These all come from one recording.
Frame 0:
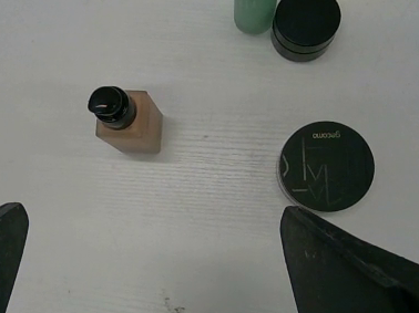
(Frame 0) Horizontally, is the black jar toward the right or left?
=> right
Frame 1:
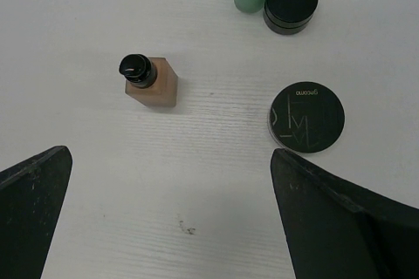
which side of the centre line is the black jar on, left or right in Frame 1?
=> right
